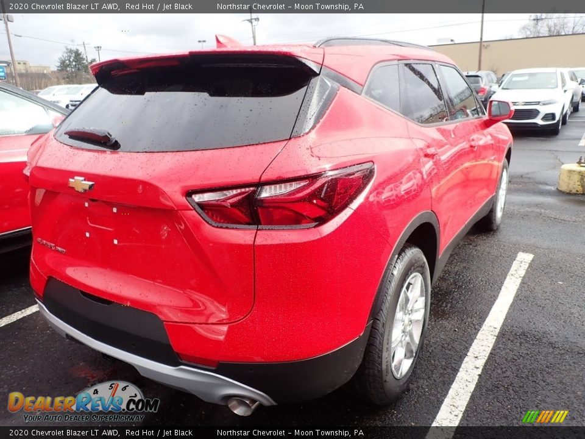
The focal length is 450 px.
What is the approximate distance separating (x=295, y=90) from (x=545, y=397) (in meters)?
1.98

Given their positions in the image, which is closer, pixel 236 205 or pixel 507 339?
pixel 236 205

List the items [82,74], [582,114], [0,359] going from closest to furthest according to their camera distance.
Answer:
[0,359] < [582,114] < [82,74]

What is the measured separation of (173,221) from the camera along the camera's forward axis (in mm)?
1623

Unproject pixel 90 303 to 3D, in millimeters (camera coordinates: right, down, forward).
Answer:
(-848, 352, 1909)

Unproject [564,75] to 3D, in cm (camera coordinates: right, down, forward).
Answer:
(843, -446, 1408)

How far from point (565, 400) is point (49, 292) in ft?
8.46

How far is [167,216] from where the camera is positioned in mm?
1630

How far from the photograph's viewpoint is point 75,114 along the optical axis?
7.59ft

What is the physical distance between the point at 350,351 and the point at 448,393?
92 cm

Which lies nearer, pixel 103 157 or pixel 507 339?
pixel 103 157

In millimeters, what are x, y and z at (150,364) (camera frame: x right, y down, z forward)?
(-549, 563, 1761)

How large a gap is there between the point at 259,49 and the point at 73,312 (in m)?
1.38

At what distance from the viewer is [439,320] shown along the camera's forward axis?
123 inches

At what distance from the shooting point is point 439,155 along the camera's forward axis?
8.20 feet

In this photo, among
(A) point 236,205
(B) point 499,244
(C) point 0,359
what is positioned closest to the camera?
(A) point 236,205

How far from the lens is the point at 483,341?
2.86m

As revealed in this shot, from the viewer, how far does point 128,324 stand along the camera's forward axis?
178 centimetres

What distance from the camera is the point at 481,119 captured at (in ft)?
12.1

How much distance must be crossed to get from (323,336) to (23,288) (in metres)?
3.09

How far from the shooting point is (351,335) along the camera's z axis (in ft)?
5.81

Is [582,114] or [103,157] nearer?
[103,157]

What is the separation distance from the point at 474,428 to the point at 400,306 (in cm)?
67
